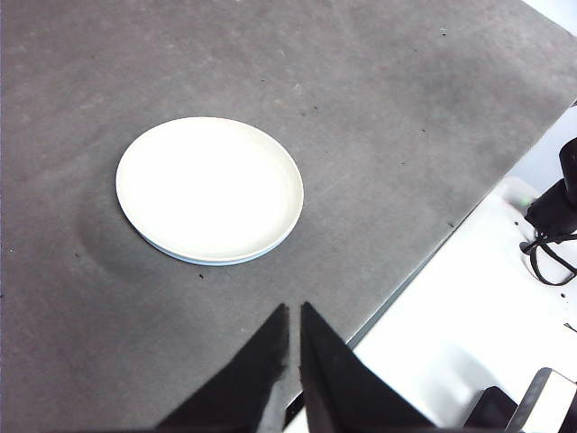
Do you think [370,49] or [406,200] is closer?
[406,200]

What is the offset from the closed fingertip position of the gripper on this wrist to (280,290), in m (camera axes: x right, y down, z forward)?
(-0.017, 0.050, 0.316)

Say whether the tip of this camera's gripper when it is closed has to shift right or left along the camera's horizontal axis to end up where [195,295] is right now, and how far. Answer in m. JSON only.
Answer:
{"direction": "left", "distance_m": 0.103}

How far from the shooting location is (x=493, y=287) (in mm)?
488

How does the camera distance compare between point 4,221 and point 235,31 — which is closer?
point 4,221

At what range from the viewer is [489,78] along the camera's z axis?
71.0 centimetres

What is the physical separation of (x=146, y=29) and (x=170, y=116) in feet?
0.56

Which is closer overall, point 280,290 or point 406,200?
point 280,290

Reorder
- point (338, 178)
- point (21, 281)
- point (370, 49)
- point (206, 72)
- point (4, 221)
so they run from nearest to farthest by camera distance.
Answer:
point (21, 281) < point (4, 221) < point (338, 178) < point (206, 72) < point (370, 49)

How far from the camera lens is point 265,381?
80mm

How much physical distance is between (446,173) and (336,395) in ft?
1.80

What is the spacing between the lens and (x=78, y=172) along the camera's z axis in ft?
1.52

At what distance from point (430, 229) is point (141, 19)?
0.52 m

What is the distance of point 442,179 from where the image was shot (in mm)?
568

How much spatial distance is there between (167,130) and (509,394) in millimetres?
469

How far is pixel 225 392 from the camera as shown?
0.08 m

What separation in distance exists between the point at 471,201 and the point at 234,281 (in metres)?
0.34

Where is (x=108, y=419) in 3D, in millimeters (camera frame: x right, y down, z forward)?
(-158, 172, 348)

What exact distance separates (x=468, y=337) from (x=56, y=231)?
0.45 meters

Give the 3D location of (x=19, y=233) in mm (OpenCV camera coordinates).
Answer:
(-278, 16, 414)

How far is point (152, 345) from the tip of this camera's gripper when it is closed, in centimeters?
30.7

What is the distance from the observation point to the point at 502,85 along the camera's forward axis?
70.7 cm

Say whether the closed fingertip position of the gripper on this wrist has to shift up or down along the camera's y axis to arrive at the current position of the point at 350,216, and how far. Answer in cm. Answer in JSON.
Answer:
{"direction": "up", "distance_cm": 3.0}

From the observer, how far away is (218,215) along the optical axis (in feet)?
1.51

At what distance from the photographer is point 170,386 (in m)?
0.37

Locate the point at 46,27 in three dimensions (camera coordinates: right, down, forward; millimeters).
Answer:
(-344, -262, 566)

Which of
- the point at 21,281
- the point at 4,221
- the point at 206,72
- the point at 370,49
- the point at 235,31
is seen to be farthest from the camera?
the point at 370,49
